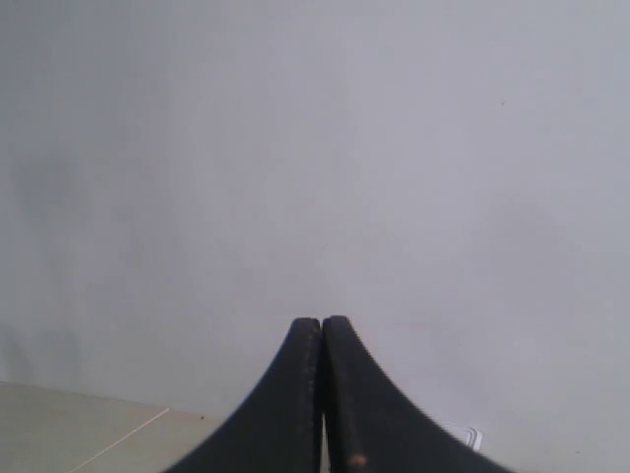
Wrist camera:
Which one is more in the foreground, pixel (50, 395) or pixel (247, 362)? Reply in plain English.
Pretty sure it's pixel (247, 362).
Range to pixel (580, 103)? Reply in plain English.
Depth: 571 mm.
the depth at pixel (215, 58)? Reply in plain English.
Roughly 762 mm from the viewpoint.
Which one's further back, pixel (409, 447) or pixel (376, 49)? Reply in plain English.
Looks like pixel (376, 49).
